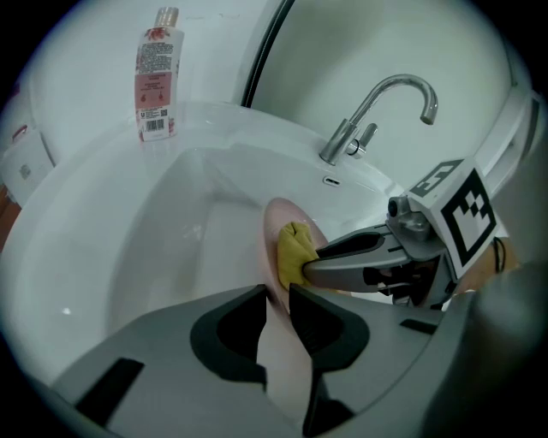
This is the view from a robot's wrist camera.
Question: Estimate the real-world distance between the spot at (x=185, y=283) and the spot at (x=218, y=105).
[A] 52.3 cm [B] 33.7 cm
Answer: B

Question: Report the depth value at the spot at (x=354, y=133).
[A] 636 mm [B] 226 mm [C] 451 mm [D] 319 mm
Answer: B

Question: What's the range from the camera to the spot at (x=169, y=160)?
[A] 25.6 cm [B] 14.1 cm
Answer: B

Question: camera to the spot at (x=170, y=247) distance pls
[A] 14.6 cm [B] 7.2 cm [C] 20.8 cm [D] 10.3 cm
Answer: A

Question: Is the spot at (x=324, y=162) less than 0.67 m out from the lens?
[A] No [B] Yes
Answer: B

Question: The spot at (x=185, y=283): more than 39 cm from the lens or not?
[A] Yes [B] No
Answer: B

